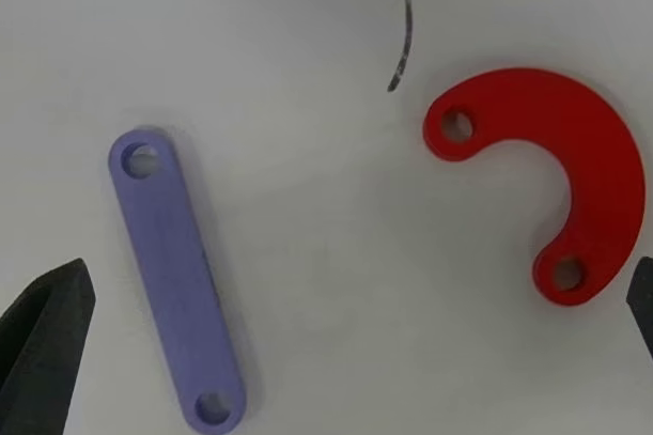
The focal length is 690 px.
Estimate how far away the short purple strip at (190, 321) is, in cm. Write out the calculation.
True span ≈ 8.8 cm
Edge pixels: (133, 129), (224, 434)
Apparent span = √((224 − 133)² + (434 − 129)²) = 318 px
Distance = focal length × true span / apparent span = 690 × 8.8 / 318 = 19.1 cm
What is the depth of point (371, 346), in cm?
19.7
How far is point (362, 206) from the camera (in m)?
0.20
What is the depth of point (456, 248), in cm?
19.4
